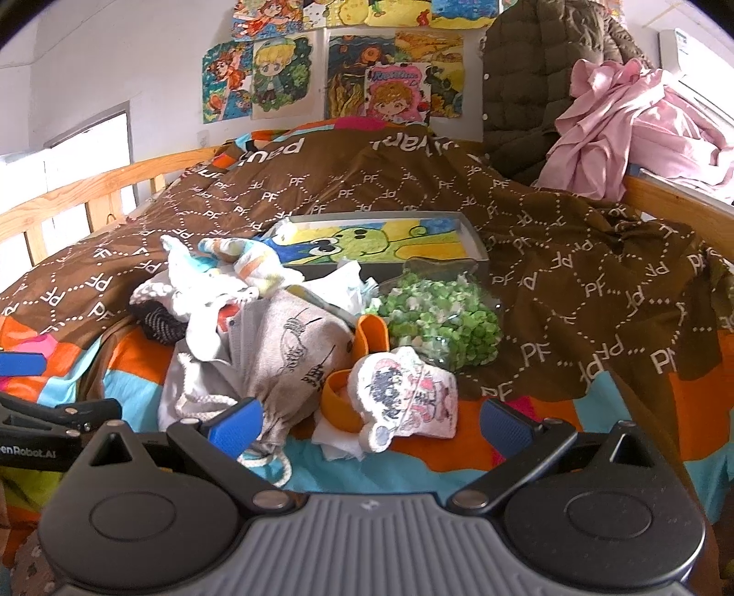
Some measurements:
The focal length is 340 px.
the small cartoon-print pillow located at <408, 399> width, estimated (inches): 2.4
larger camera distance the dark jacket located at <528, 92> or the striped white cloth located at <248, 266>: dark jacket
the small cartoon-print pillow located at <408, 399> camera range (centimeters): 22.3
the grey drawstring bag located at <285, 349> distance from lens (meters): 0.279
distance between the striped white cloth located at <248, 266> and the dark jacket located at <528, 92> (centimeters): 86.1
